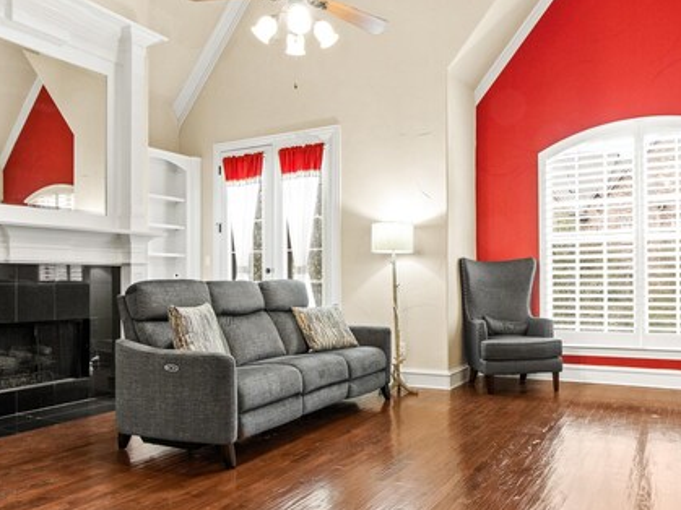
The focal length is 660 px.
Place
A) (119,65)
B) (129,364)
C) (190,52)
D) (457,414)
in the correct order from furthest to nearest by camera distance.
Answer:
1. (190,52)
2. (119,65)
3. (457,414)
4. (129,364)

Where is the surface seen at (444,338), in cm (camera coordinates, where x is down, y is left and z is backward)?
(74, -93, -586)

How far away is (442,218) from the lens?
5879mm

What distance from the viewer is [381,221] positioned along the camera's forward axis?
245 inches

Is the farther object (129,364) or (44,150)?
(44,150)

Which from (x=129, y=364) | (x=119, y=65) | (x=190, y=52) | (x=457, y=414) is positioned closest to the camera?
(x=129, y=364)

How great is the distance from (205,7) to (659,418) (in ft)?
18.5

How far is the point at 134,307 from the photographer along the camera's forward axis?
165 inches

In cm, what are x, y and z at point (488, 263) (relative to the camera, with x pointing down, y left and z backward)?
(8, -141, -623)

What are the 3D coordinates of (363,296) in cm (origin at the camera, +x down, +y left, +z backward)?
(39, -22, -633)

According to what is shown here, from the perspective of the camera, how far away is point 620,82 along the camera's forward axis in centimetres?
591

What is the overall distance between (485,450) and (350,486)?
3.28 ft

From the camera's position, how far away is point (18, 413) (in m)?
5.14

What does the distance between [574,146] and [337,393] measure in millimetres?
3319

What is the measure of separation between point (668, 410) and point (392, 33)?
13.1 feet

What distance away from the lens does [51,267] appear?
5.47m

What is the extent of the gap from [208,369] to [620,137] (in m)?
4.36

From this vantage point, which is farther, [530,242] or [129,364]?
[530,242]

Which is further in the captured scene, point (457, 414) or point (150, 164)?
point (150, 164)

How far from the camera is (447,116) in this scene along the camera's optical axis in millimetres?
5869

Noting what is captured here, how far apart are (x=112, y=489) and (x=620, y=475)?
8.38 ft

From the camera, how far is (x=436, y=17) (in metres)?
5.89

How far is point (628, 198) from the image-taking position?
233 inches
